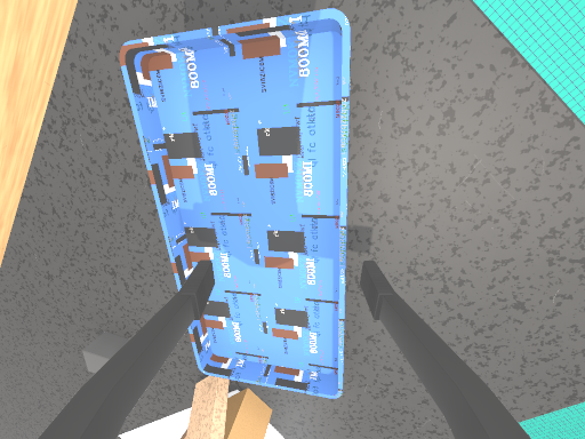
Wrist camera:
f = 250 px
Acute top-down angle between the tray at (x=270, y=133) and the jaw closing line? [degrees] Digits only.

86

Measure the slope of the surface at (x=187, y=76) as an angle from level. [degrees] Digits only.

0

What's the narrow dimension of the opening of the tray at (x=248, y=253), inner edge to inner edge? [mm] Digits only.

153

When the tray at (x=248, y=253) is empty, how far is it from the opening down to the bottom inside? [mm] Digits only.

23

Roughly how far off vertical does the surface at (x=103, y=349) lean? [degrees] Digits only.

0

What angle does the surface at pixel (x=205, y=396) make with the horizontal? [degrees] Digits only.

65

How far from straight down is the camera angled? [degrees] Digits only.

25

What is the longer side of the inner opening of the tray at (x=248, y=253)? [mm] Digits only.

316

